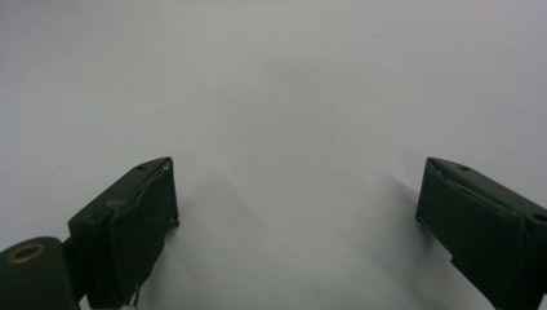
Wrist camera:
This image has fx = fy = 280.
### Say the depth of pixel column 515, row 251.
5.7 centimetres

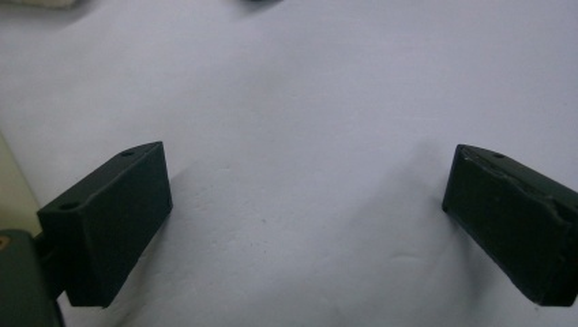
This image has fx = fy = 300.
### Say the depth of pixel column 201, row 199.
9.9 centimetres

